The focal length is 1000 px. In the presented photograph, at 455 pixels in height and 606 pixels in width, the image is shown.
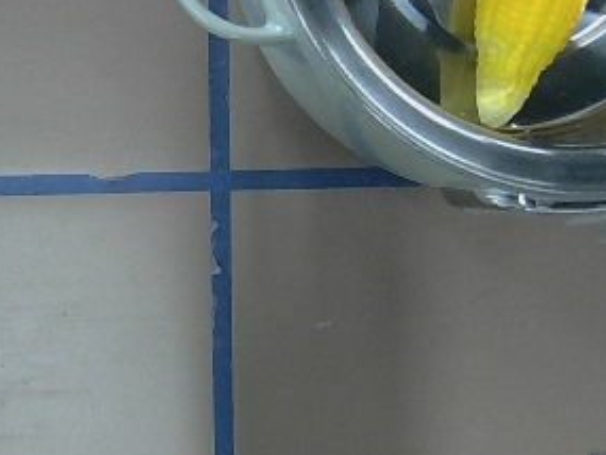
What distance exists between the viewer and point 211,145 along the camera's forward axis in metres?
0.481

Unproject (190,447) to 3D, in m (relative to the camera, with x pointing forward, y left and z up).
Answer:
(0.500, 0.057, -0.112)

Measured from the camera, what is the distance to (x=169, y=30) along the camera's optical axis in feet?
1.546

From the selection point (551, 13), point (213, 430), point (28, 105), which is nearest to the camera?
point (551, 13)

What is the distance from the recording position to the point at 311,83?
388 millimetres

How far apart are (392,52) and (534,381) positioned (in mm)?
190

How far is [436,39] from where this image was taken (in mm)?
439

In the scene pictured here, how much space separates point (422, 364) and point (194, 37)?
0.649 ft

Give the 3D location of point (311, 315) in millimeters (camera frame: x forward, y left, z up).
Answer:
(498, -4, -44)

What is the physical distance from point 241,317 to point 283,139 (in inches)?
3.57

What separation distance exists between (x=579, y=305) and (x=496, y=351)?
0.047 metres

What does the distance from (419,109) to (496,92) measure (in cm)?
6.9

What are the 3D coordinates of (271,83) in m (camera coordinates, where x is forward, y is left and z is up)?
(0.480, 0.016, 0.069)

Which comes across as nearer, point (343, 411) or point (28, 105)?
point (28, 105)

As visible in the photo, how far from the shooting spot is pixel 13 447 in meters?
0.489

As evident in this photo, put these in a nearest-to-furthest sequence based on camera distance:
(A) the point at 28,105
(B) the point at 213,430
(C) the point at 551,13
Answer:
(C) the point at 551,13
(A) the point at 28,105
(B) the point at 213,430

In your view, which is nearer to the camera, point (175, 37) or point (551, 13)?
point (551, 13)

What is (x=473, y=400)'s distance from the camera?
20.20 inches

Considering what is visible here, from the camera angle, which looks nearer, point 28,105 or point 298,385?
point 28,105

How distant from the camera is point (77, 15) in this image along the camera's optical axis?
465 millimetres

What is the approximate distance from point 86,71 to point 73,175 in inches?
1.98

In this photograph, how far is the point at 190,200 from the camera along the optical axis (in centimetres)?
48.3

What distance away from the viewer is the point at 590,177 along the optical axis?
0.369 m
